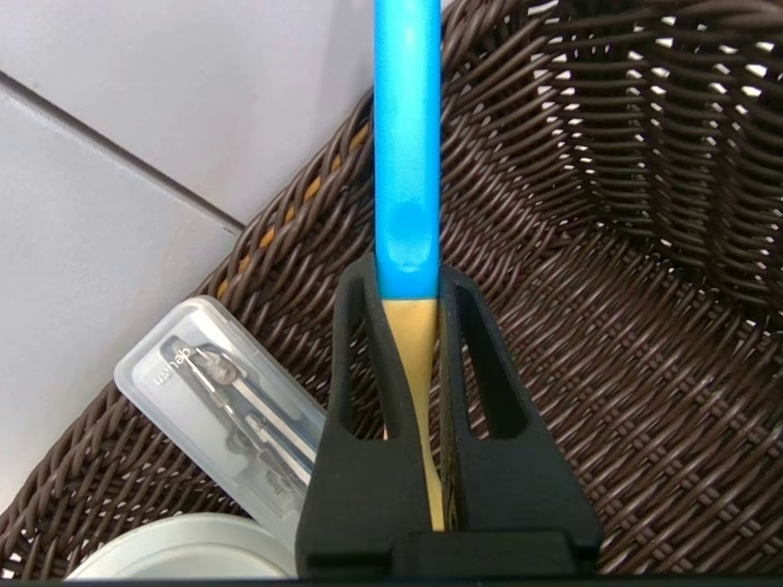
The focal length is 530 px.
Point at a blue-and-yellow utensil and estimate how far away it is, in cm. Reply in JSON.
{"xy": [408, 163], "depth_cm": 11.7}
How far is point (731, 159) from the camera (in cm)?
13.7
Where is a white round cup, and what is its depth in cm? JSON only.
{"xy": [188, 555], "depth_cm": 18.6}
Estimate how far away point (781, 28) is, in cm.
10.6
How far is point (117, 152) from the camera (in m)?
0.14
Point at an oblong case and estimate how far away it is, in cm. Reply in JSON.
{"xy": [231, 408], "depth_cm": 15.2}
